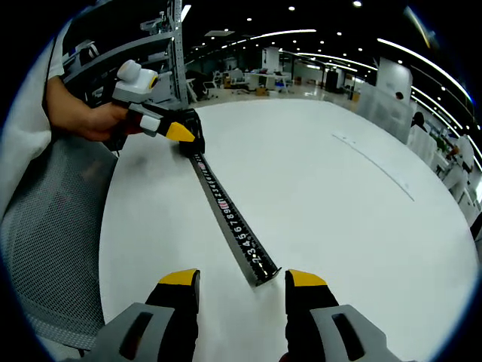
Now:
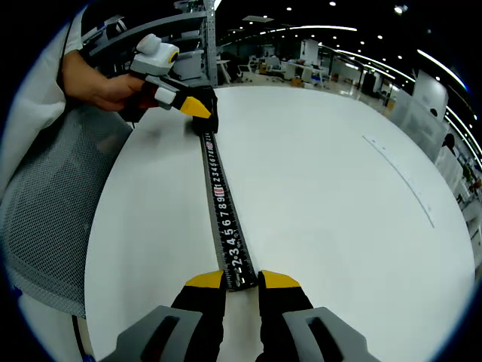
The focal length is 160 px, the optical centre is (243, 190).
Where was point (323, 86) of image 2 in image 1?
[287, 91]
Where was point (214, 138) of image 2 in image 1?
[203, 158]
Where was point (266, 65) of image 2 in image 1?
[230, 78]
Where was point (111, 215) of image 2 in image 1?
[118, 243]
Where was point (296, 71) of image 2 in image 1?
[259, 80]
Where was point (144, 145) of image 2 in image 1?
[134, 172]
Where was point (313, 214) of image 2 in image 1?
[304, 209]
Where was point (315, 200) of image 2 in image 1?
[303, 198]
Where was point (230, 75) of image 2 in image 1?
[196, 94]
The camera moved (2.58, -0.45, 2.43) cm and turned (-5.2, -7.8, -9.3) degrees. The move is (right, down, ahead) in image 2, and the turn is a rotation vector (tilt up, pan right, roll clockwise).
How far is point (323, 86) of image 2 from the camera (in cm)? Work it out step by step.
In image 1: (287, 91)
Lens distortion: too large to triangulate
Depth ≈ 332.8 cm
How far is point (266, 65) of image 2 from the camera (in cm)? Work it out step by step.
In image 1: (230, 78)
Lens distortion: too large to triangulate
Depth ≈ 373.4 cm
